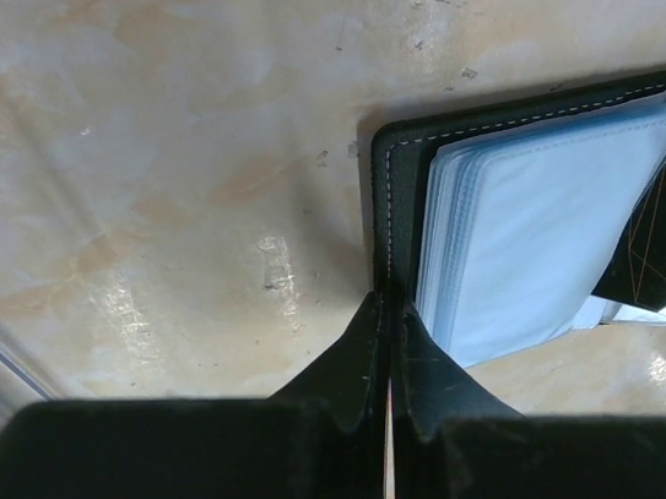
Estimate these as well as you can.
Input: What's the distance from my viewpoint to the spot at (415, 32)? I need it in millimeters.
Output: 95
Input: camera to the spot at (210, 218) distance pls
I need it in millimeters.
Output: 117
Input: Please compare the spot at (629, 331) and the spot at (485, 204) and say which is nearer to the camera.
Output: spot at (485, 204)
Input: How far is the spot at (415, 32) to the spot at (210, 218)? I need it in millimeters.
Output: 57
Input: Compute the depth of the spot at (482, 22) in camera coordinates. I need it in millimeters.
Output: 96
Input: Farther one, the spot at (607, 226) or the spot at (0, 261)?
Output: spot at (607, 226)
